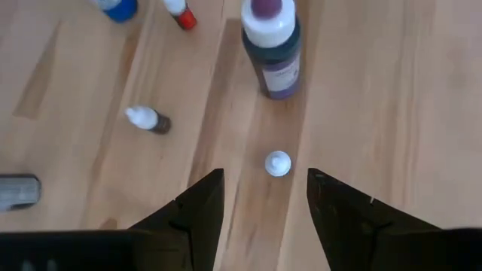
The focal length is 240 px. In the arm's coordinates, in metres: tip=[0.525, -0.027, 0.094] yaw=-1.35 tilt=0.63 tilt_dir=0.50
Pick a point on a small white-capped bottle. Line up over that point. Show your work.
Small white-capped bottle: at (278, 162)
Going straight down, the gripper lands at: (279, 186)
Gap right in the image ~ 0.002 m
Gap up in the image ~ 0.014 m
Image right, in the arm's axes = (cos(yaw), sin(yaw)) = (cos(-1.35), sin(-1.35)) = (0.219, -0.976)
Image up, in the arm's axes = (-sin(yaw), cos(yaw)) = (0.976, 0.219)
Move = gap right * image right + gap up * image up = 0.002 * (0.219, -0.976) + 0.014 * (0.976, 0.219) = (0.014, 0.001) m
Target = tip + move = (0.525, -0.027) + (0.014, 0.001) = (0.539, -0.026) m
Distance to move = sqrt(0.014**2 + 0.001**2) = 0.014 m
Lined up to begin with (within 0.02 m)? 0.014 < 0.02, so yes
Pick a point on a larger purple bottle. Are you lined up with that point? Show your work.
Larger purple bottle: at (272, 46)
Going straight down, the gripper lands at: (279, 186)
Gap right in the image ~ 0.003 m
Gap up in the image ~ 0.069 m
Image right, in the arm's axes = (cos(yaw), sin(yaw)) = (cos(-1.35), sin(-1.35)) = (0.219, -0.976)
Image up, in the arm's axes = (-sin(yaw), cos(yaw)) = (0.976, 0.219)
Move = gap right * image right + gap up * image up = 0.003 * (0.219, -0.976) + 0.069 * (0.976, 0.219) = (0.068, 0.012) m
Target = tip + move = (0.525, -0.027) + (0.068, 0.012) = (0.593, -0.015) m
Distance to move = sqrt(0.068**2 + 0.012**2) = 0.069 m
Lined up (within 0.02 m)? 0.069 >= 0.02, so no
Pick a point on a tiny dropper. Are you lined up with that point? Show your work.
Tiny dropper: at (147, 119)
Going straight down, the gripper lands at: (279, 186)
Gap right in the image ~ -0.099 m
Gap up in the image ~ 0.050 m
Image right, in the arm's axes = (cos(yaw), sin(yaw)) = (cos(-1.35), sin(-1.35)) = (0.219, -0.976)
Image up, in the arm's axes = (-sin(yaw), cos(yaw)) = (0.976, 0.219)
Move = gap right * image right + gap up * image up = -0.099 * (0.219, -0.976) + 0.050 * (0.976, 0.219) = (0.027, 0.108) m
Target = tip + move = (0.525, -0.027) + (0.027, 0.108) = (0.552, 0.081) m
Distance to move = sqrt(0.027**2 + 0.108**2) = 0.111 m
Lined up (within 0.02 m)? 0.111 >= 0.02, so no
